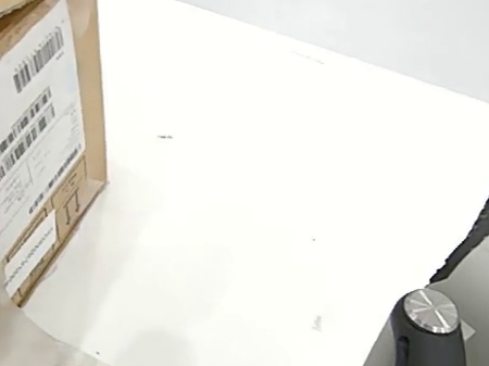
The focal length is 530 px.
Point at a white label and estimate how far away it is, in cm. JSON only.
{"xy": [35, 249], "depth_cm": 26.8}
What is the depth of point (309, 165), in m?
0.361
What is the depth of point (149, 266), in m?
0.308
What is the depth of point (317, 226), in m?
0.332
